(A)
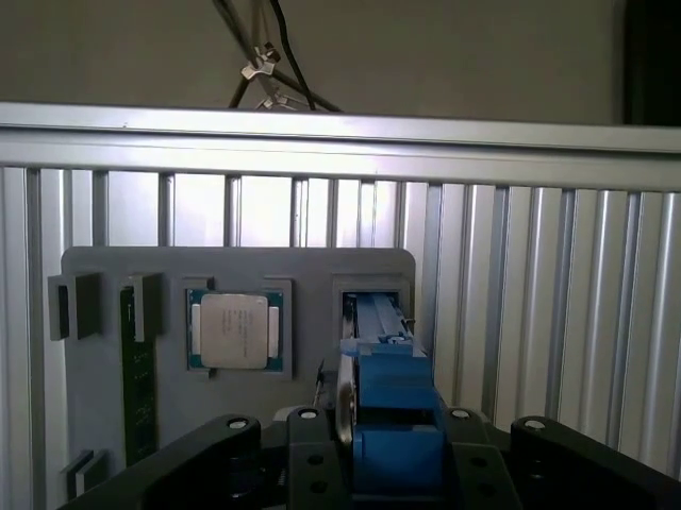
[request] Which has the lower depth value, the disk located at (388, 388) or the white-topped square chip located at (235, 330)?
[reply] The disk.
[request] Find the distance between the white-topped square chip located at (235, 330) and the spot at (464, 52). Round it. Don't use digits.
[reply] Forty-two inches.
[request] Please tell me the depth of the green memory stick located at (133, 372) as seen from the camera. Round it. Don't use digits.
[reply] Nine inches.
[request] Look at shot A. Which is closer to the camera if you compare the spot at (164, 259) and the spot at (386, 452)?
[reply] The spot at (386, 452).
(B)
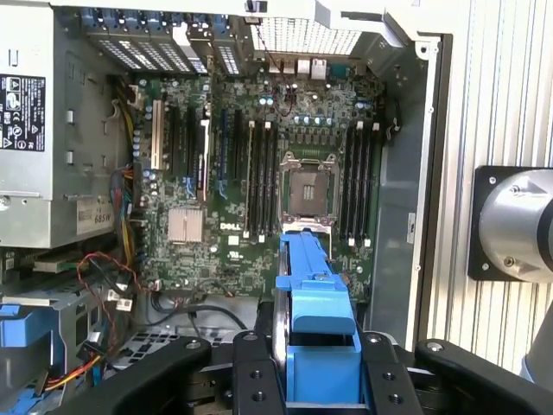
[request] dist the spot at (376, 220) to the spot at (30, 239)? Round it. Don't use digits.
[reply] Fifteen inches.
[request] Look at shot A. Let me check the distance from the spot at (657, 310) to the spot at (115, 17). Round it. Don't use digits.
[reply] Fifty-one inches.
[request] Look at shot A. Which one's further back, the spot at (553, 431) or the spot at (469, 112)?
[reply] The spot at (469, 112).
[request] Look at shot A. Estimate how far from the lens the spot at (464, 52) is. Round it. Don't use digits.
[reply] Forty-two inches.
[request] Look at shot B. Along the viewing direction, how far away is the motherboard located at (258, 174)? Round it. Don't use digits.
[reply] Eighteen inches.
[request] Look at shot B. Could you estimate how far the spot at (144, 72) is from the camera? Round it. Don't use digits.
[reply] Seventeen inches.
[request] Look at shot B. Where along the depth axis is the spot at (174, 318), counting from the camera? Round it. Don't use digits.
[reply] Nineteen inches.
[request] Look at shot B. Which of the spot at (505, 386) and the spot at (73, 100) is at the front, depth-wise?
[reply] The spot at (505, 386).
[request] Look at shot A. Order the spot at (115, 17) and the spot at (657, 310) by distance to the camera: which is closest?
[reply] The spot at (657, 310).
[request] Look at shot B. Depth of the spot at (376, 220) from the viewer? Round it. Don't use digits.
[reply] Eighteen inches.
